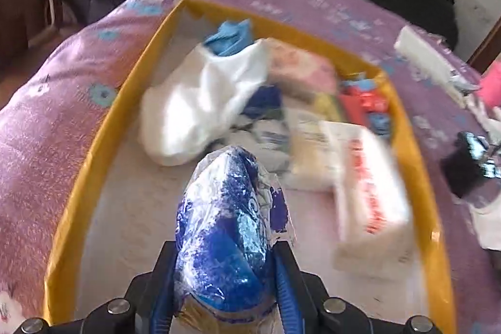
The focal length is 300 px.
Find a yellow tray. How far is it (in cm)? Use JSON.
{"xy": [58, 308], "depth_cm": 9.8}
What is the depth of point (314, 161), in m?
0.200
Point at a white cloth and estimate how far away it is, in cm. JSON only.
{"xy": [184, 112], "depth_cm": 17.1}
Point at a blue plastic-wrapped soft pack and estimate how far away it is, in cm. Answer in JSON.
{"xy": [232, 212], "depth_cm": 9.9}
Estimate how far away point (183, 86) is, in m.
0.182
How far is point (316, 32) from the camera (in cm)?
37.7
